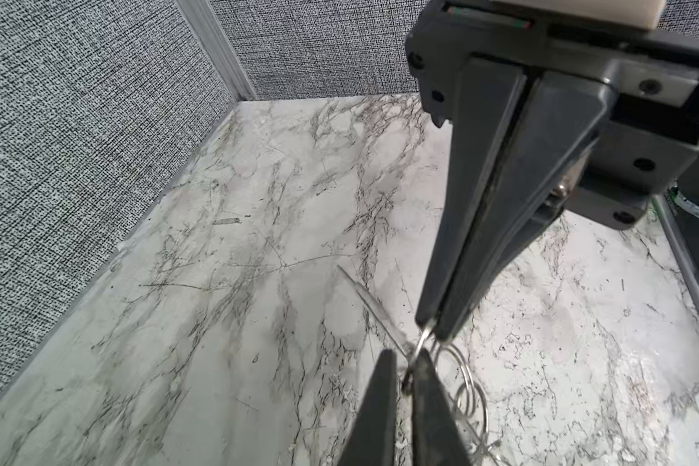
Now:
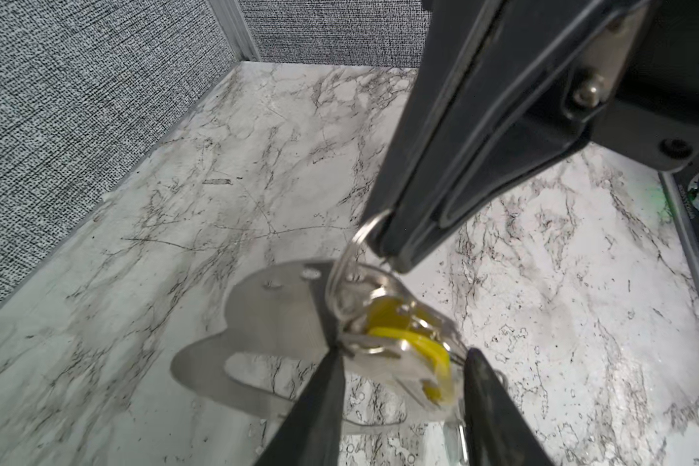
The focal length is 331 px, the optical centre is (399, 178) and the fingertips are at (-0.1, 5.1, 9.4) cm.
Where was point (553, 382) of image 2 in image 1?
[559, 384]
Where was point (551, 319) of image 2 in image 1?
[553, 323]
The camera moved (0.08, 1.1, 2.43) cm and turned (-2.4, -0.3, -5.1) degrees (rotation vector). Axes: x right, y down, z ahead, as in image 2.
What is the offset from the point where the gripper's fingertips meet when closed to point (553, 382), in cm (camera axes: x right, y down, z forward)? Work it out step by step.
Match in image 1: (559, 384)
Lens distortion: small, but non-square pixels can throw off triangulation
Estimated depth: about 26.7 cm
Right of the camera: about 12.3 cm
Down from the camera: about 15.4 cm
Offset = (right, down, depth) - fingertips = (12.3, 15.4, 26.7) - (-0.1, 5.1, 9.4) = (12.4, 10.3, 17.3) cm
Would the fingertips close on that exact spot? no
